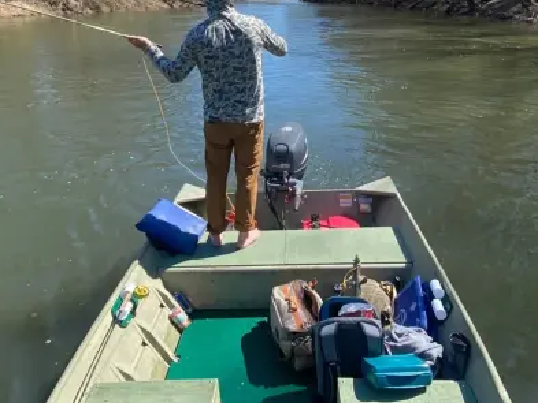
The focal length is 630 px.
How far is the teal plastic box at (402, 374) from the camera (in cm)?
319.7
